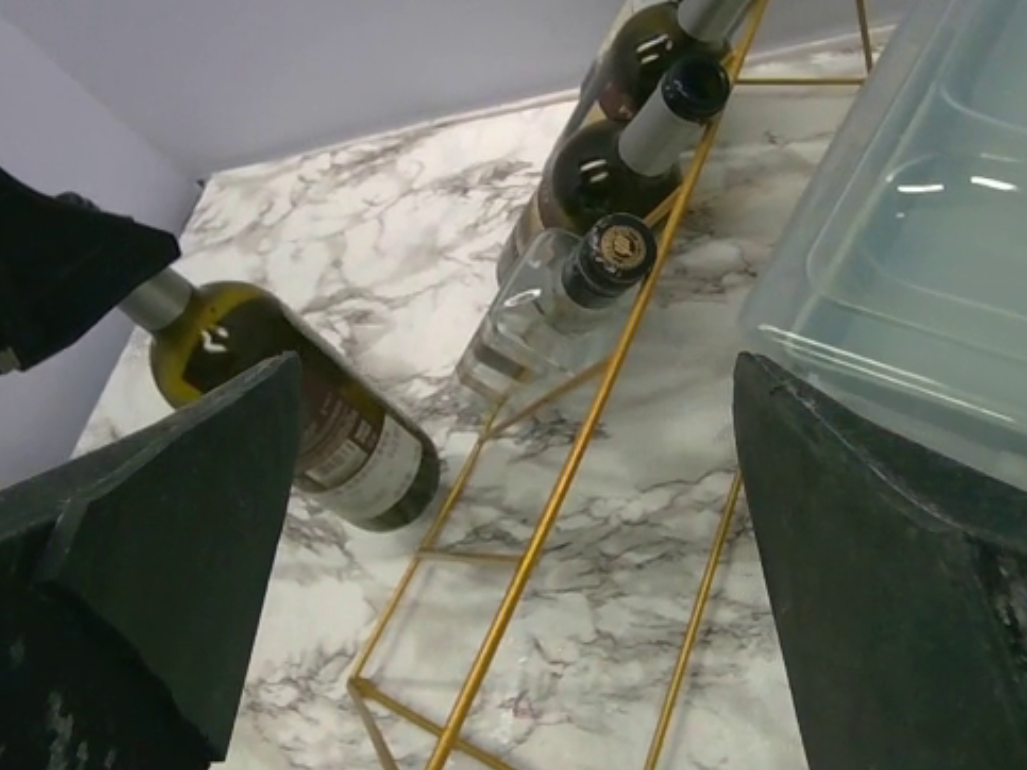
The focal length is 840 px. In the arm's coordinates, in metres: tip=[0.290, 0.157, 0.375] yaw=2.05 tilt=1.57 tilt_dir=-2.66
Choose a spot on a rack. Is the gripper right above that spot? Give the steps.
Rack: at (602, 394)
Going straight down, the gripper lands at: (856, 747)
Gap right in the image ≈ -0.039 m
Gap up in the image ≈ 0.089 m
Image right, in the arm's axes = (cos(yaw), sin(yaw)) = (cos(2.05), sin(2.05)) = (-0.461, 0.887)
Image up, in the arm's axes = (-sin(yaw), cos(yaw)) = (-0.887, -0.461)
Move = gap right * image right + gap up * image up = -0.039 * (-0.461, 0.887) + 0.089 * (-0.887, -0.461) = (-0.061, -0.076) m
Goal = tip + move = (0.290, 0.157) + (-0.061, -0.076) = (0.229, 0.081) m
Length of the move = sqrt((-0.061)^2 + (-0.076)^2) = 0.097 m
Lined up (within 0.02 m)? 0.097 >= 0.02, so no
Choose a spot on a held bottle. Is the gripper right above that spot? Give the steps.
Held bottle: at (347, 430)
Going straight down, the gripper lands at: (856, 747)
Gap right in the image ≈ -0.213 m
Gap up in the image ≈ 0.148 m
Image right, in the arm's axes = (cos(yaw), sin(yaw)) = (cos(2.05), sin(2.05)) = (-0.461, 0.887)
Image up, in the arm's axes = (-sin(yaw), cos(yaw)) = (-0.887, -0.461)
Move = gap right * image right + gap up * image up = -0.213 * (-0.461, 0.887) + 0.148 * (-0.887, -0.461) = (-0.033, -0.257) m
Goal = tip + move = (0.290, 0.157) + (-0.033, -0.257) = (0.257, -0.100) m
Length of the move = sqrt((-0.033)^2 + (-0.257)^2) = 0.259 m
Lined up (within 0.02 m)? 0.259 >= 0.02, so no
